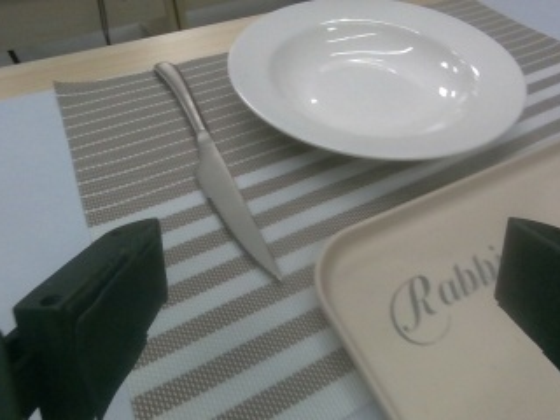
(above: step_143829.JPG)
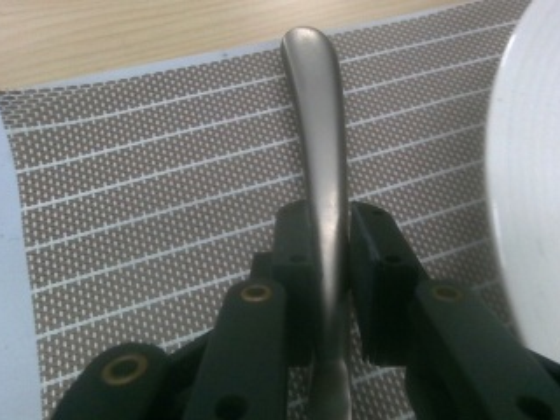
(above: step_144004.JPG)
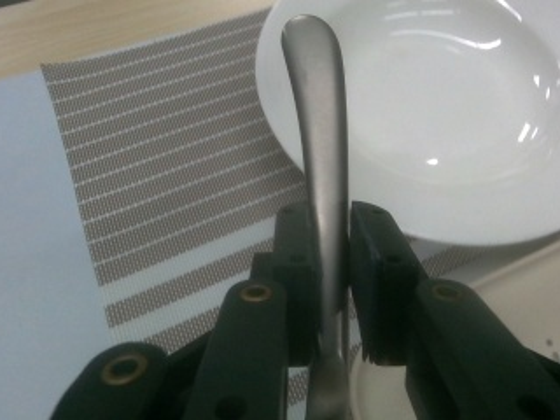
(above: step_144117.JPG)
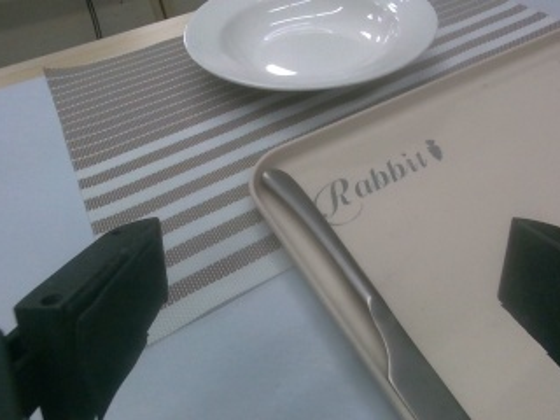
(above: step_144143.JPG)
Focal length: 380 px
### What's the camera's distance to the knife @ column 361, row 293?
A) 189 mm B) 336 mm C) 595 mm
A

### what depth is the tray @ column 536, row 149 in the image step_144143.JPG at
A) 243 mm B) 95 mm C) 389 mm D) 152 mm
A

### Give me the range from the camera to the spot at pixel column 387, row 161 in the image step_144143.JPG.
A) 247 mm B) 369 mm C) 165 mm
A

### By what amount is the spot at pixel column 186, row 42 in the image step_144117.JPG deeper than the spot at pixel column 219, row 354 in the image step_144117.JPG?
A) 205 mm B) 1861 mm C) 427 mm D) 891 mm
A

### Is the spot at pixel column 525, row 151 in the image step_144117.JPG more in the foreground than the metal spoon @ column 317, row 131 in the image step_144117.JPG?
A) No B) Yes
A

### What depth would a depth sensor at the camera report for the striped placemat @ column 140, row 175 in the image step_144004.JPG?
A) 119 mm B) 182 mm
A

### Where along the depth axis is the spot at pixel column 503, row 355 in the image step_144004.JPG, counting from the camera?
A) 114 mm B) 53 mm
B

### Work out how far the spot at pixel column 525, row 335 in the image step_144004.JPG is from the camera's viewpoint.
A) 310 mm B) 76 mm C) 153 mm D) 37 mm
B

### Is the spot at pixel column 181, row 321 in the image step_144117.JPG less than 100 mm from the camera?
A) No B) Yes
A

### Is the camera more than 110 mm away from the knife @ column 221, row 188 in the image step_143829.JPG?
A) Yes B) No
A

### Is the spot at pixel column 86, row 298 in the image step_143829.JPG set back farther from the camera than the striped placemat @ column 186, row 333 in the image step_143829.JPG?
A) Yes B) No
B

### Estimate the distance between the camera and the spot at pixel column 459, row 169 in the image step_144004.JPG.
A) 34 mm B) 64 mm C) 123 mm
C

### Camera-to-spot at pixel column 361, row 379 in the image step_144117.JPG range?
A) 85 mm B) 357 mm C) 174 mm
C

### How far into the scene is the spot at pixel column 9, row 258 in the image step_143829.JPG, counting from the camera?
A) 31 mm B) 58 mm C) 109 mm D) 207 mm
D

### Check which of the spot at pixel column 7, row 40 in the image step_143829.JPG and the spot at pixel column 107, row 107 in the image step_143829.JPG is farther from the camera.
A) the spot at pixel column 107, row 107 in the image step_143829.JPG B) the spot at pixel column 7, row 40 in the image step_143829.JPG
B

